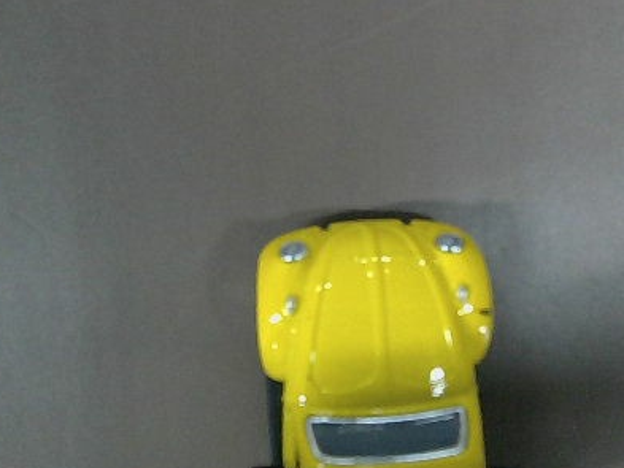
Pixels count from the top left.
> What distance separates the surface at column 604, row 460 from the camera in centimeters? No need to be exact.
18
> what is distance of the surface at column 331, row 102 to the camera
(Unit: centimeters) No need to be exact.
17
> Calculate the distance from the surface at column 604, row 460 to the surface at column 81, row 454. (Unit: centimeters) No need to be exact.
13
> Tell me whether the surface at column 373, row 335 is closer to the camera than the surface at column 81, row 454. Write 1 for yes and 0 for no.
1
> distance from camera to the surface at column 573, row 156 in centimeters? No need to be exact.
17
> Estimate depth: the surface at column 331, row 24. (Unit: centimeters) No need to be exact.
17
